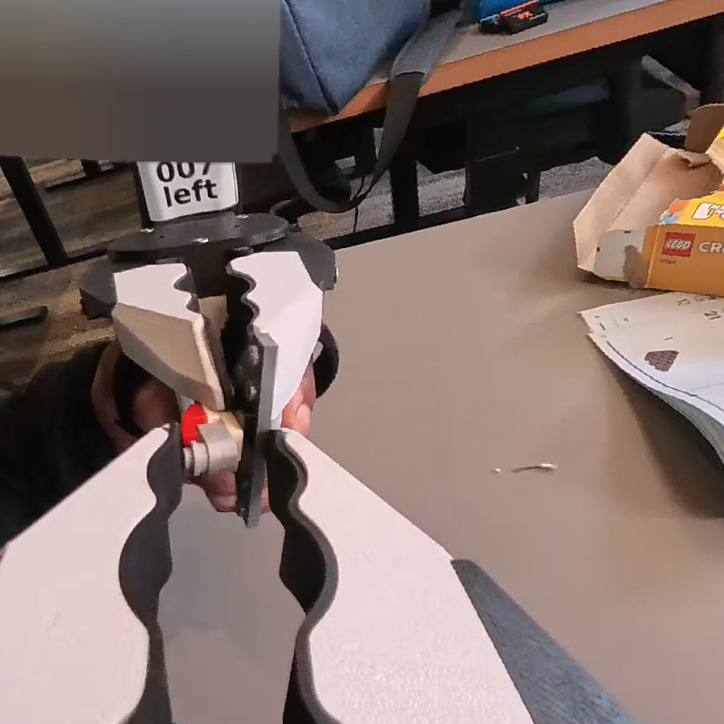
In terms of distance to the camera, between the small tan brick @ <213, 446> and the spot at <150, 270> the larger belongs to the spot at <150, 270>.
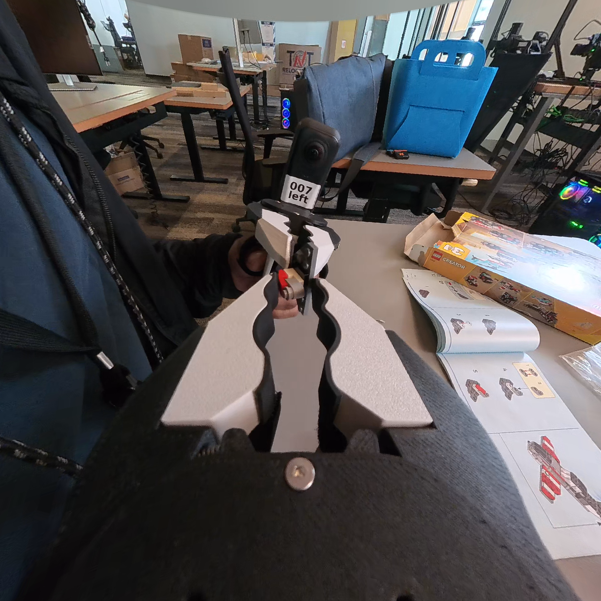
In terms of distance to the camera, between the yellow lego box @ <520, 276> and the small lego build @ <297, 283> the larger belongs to the yellow lego box.
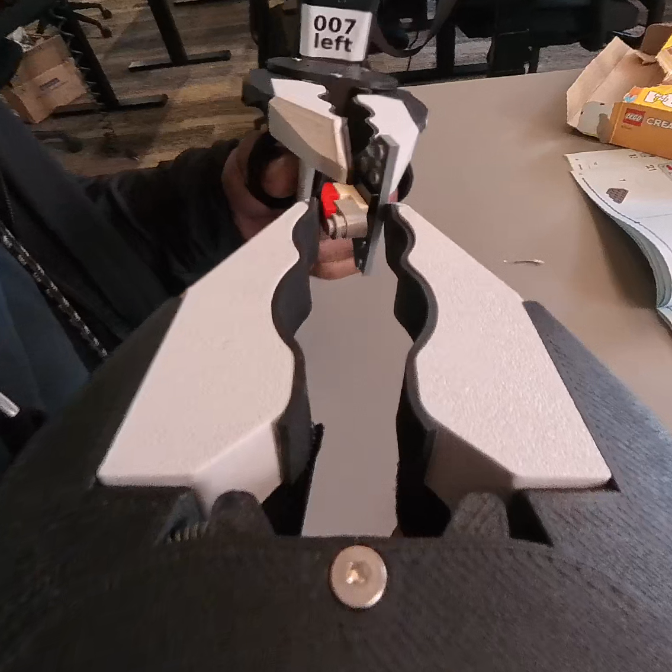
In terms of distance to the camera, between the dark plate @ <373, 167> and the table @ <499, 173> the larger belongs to the table.
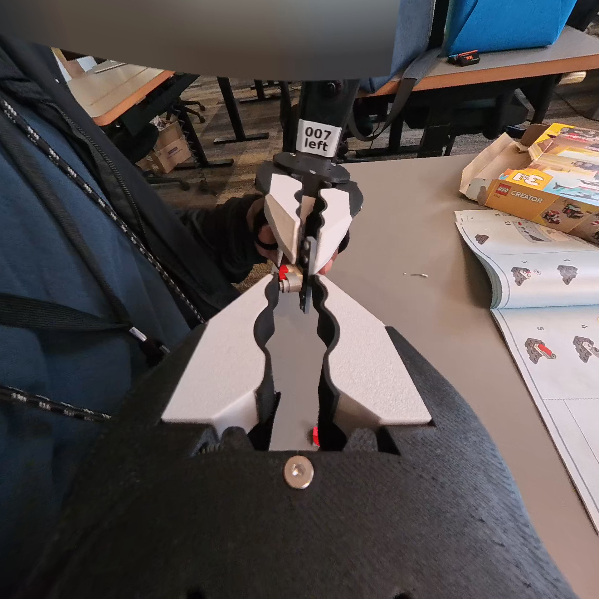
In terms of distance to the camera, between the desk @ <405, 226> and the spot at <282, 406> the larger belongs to the desk @ <405, 226>.
